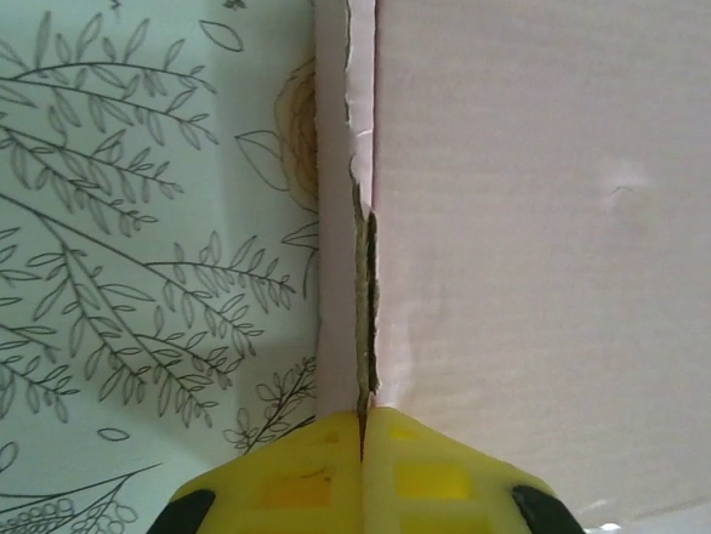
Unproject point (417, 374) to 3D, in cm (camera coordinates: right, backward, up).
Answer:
(1.7, -13.0, -2.9)

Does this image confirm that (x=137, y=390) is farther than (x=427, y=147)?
No

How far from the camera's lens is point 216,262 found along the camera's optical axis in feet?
0.334

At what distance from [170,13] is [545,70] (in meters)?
0.104

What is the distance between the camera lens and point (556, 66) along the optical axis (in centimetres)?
14.0

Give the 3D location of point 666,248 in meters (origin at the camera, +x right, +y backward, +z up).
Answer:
(0.110, -0.166, 0.007)

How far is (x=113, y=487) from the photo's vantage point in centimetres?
9.5

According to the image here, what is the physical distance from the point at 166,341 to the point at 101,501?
34mm

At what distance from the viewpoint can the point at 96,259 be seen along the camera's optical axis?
0.090 meters

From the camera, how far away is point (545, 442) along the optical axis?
15.5 centimetres

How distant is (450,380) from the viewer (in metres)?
0.135

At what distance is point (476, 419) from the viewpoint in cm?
14.0

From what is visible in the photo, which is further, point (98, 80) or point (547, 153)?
point (547, 153)

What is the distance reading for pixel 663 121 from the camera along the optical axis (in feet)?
0.521

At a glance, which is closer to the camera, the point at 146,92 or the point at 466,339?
the point at 146,92

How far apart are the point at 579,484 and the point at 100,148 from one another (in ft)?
0.586

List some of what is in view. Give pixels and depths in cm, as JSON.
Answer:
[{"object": "pink panel", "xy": [544, 214], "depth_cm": 14.4}]
